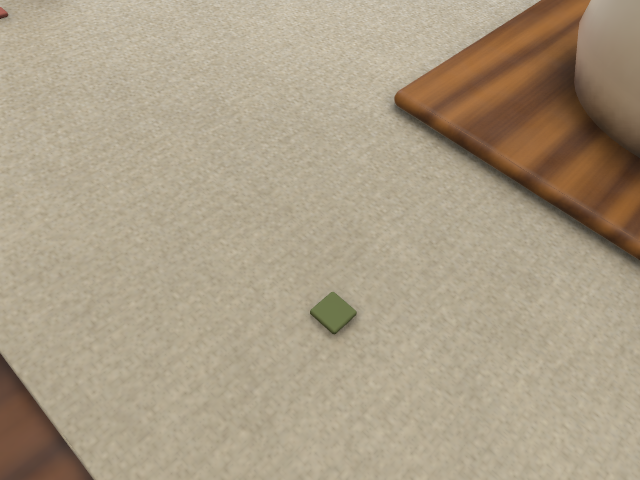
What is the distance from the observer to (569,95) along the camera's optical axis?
515 millimetres

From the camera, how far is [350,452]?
30.3cm

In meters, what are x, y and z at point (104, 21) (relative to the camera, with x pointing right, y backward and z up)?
(-0.227, -0.547, 0.230)

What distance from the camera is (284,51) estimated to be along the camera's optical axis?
1.789 feet

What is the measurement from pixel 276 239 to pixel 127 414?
0.157 m

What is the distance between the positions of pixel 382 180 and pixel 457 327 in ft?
0.473

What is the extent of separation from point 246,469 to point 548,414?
0.190m

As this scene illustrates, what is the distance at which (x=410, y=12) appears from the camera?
2.034ft

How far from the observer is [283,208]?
41.2 cm

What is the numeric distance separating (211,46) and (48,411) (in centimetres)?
38.5

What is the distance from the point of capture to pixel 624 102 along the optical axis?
1.436 ft

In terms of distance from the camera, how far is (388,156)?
0.461 m

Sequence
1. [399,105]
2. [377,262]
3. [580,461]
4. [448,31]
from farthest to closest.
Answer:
[448,31], [399,105], [377,262], [580,461]

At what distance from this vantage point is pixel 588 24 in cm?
47.0

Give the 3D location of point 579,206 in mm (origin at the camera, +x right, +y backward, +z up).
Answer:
(211, -423, 27)

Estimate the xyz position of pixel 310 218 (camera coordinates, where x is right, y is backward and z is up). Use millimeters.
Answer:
(-7, -409, 17)

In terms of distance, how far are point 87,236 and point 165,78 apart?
19.5 cm

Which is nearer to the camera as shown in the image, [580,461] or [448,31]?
[580,461]

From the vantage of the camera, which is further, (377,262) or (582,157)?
(582,157)

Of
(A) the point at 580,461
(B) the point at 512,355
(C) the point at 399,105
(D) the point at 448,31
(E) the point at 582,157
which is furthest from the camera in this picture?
(D) the point at 448,31

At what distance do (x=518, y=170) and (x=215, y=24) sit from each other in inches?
13.91

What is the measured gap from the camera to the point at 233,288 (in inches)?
14.28

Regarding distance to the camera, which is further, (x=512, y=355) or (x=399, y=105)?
(x=399, y=105)
